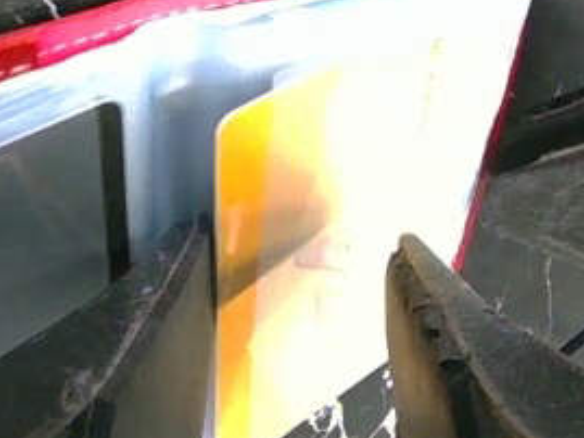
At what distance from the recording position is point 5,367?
9.3 cm

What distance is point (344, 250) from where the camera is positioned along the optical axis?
0.168 metres

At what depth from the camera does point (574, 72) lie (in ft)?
0.706

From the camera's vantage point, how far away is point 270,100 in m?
0.135

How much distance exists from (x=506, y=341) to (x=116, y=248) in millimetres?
64

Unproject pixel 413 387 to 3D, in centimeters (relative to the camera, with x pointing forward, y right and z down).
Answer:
(10.9, 1.4, 1.9)

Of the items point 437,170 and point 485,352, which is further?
point 437,170

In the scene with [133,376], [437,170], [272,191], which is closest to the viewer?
[133,376]

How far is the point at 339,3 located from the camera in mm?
141

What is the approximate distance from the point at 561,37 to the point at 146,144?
0.109 metres

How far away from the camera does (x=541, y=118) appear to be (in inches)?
7.83

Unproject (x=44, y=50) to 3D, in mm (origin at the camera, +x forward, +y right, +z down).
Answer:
(118, -31, -21)

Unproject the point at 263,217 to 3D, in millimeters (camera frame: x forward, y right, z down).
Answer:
(147, -4, 0)

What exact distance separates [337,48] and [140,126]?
0.033m

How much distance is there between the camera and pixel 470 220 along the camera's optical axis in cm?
21.1

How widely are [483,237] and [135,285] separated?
12.9 centimetres

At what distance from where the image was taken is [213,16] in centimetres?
13.0

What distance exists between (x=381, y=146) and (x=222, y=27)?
41 millimetres

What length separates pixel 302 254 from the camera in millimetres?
159

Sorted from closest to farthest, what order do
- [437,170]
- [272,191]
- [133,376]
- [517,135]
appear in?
[133,376], [272,191], [437,170], [517,135]
